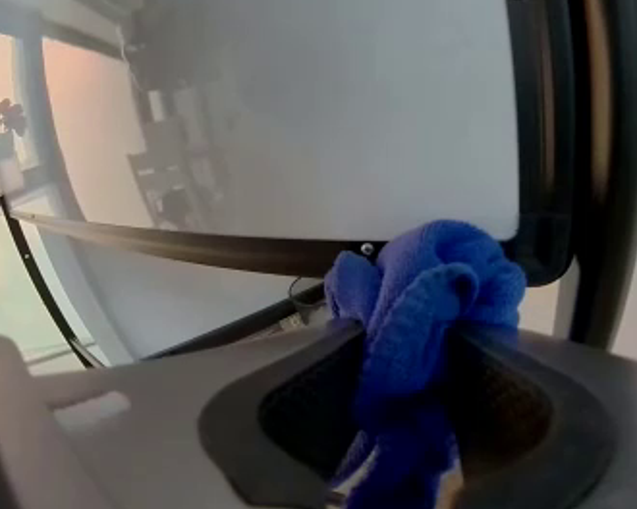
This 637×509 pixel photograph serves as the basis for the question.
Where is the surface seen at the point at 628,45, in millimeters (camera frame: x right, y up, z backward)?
(74, 48, -32)

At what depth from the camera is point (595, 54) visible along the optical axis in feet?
0.132

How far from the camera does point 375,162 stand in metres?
0.100

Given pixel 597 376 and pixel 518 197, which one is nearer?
pixel 597 376

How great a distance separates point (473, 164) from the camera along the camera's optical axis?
3.23 inches

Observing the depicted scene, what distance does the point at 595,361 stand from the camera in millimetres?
54

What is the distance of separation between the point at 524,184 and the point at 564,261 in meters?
0.033

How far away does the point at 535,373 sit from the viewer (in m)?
0.058

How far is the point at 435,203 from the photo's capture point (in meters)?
0.096

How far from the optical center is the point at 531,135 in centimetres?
6.6

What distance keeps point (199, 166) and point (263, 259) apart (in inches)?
2.21

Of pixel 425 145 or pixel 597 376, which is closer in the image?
pixel 597 376

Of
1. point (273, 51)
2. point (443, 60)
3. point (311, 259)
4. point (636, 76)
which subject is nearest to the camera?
point (636, 76)

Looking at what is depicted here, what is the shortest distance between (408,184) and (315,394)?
7.3cm

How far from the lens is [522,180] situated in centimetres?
7.5

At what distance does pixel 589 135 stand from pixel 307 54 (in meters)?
0.099

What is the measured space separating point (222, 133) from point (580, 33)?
14.3cm

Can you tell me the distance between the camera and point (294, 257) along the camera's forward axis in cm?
14.2

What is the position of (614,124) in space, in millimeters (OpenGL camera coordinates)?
(76, 30, -45)

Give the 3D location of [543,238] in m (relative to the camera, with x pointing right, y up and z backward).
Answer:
(0.074, 0.002, -0.080)

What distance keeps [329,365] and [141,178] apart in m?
0.168

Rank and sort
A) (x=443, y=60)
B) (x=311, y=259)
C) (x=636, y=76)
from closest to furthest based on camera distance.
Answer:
1. (x=636, y=76)
2. (x=443, y=60)
3. (x=311, y=259)

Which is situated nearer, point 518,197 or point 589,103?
point 589,103
